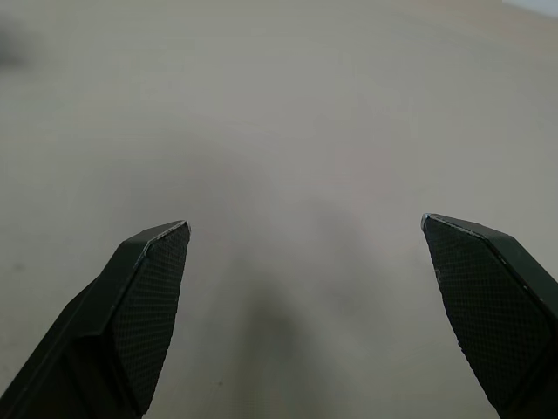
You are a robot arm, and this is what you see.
### What's the front-to-back distance from the spot at pixel (468,304) to the spot at pixel (231,285), relative to the camera in cm? A rough figure will do. Leave out the unit.
4

### Give me the difference in range between the spot at pixel (276,312) and the spot at pixel (446,302), the first being farther. [cm] A rough figure will do. Leave out the unit.
3

### What's the depth to the spot at pixel (239,357) in cm? A rough figure will do. Leave out the unit.
11

### What's the z-distance of the spot at pixel (375,337) from the camera in cm? A rough figure will do. Leave out the unit.
11

